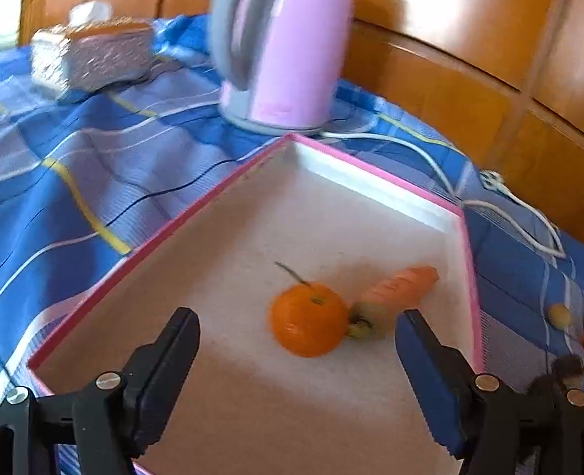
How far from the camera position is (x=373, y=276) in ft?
0.775

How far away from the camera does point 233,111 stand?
0.373 meters

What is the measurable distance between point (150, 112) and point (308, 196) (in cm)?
23.3

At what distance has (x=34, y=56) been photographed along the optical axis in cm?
32.8

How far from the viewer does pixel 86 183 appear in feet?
0.748

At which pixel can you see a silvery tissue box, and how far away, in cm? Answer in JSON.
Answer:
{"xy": [93, 55], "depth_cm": 34.3}

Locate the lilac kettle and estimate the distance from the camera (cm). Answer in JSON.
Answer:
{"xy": [282, 31], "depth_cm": 30.5}

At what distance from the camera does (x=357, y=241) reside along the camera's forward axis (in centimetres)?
26.3

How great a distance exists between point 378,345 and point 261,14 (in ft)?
1.055

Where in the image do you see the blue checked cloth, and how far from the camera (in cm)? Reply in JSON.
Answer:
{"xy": [23, 190], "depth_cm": 20.7}

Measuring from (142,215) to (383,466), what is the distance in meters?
0.210

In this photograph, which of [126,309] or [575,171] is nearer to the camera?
[126,309]

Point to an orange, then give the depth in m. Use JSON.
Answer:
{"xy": [308, 321], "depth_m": 0.156}

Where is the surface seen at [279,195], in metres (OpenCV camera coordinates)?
(-0.010, -0.036, 0.284)

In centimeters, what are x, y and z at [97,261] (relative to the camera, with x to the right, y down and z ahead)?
(-11.5, 1.6, 17.8)

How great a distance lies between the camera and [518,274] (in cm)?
29.6

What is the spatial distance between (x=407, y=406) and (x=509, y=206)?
0.382m

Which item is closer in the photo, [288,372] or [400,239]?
[288,372]

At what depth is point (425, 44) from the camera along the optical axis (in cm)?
43.5

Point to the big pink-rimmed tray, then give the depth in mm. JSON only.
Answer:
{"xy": [243, 186], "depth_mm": 255}

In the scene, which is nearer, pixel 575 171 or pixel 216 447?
pixel 216 447

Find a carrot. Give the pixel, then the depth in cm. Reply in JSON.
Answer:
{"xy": [395, 292], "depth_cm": 18.7}

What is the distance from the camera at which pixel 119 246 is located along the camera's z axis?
19.1 cm
